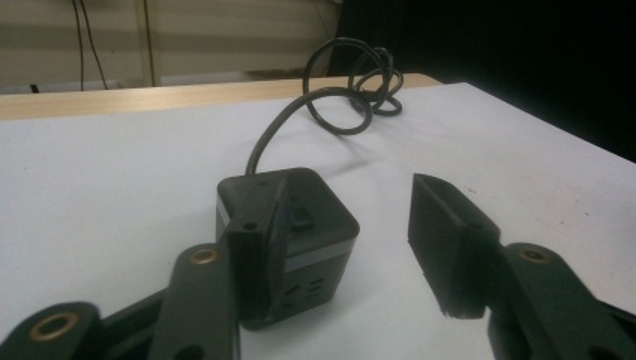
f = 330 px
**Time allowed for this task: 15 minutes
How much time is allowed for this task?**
15 minutes

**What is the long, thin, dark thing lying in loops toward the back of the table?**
A power cable

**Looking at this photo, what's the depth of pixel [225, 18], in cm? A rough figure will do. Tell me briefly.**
The depth is 138 cm.

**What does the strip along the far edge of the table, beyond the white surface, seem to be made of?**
It seems to be made of light-coloured wood.

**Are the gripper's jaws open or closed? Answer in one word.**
Open

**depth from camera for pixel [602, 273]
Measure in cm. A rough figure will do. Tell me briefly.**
Roughly 26 cm.

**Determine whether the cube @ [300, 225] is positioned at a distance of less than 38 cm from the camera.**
yep

